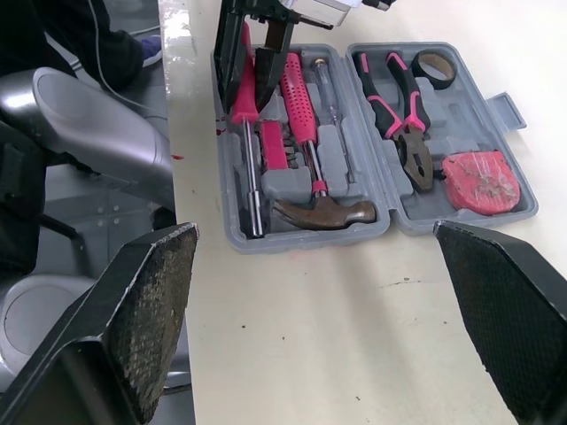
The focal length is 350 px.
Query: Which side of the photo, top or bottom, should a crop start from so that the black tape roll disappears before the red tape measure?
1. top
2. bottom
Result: 1.
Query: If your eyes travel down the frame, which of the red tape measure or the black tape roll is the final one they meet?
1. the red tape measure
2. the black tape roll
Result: 1.
